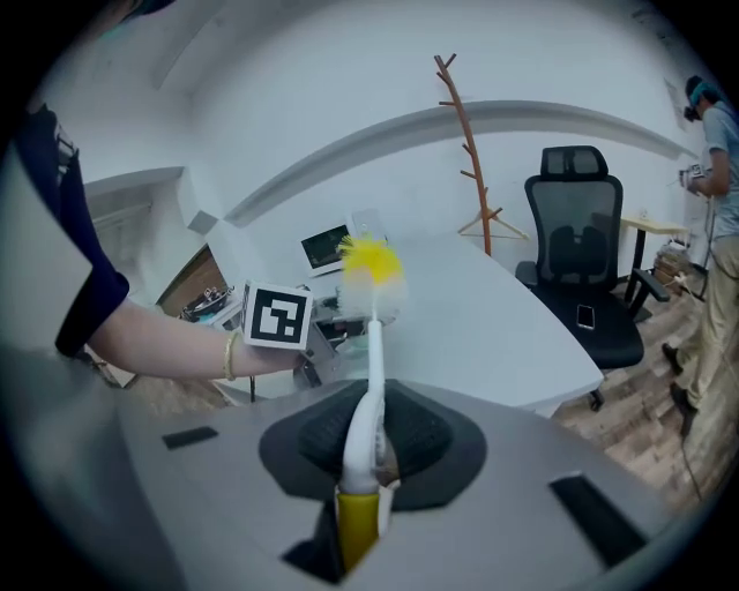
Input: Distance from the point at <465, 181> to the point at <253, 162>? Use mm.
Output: approximately 1490 mm
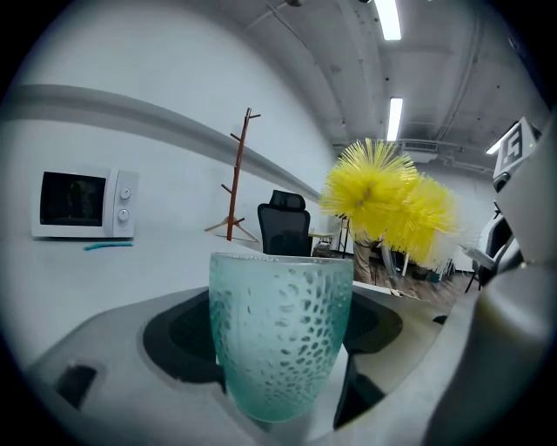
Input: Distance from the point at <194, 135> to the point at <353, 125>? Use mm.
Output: approximately 3272 mm
